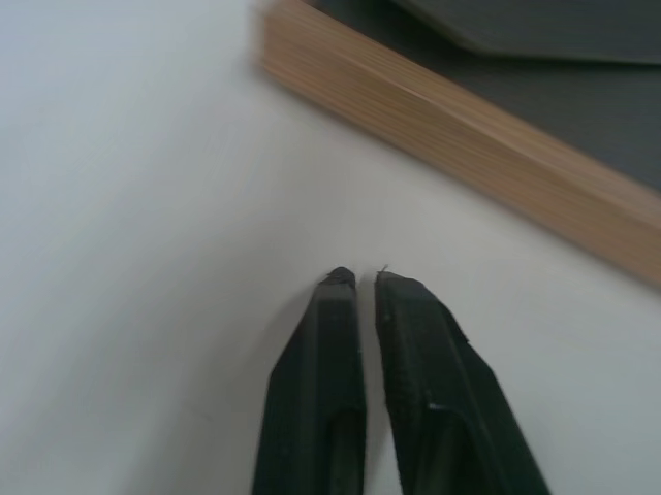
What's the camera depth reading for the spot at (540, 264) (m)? around 0.116 meters
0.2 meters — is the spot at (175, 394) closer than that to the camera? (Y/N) Y
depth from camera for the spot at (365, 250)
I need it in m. around 0.106 meters
